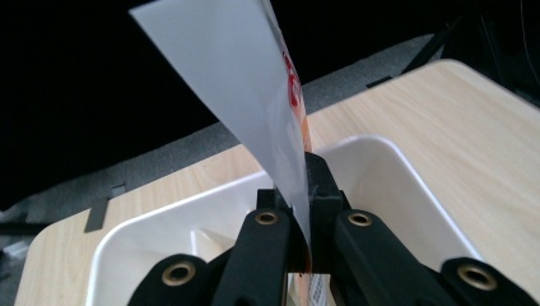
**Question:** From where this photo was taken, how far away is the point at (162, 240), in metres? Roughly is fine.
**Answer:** about 0.24 metres

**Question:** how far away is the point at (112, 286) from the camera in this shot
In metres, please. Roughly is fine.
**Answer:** about 0.20 metres

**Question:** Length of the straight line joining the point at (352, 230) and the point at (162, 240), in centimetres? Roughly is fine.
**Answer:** about 21 centimetres

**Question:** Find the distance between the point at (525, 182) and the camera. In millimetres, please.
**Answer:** about 256 millimetres

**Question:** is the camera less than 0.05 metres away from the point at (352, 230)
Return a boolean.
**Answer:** false

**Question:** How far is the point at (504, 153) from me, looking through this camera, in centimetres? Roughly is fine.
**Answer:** about 28 centimetres

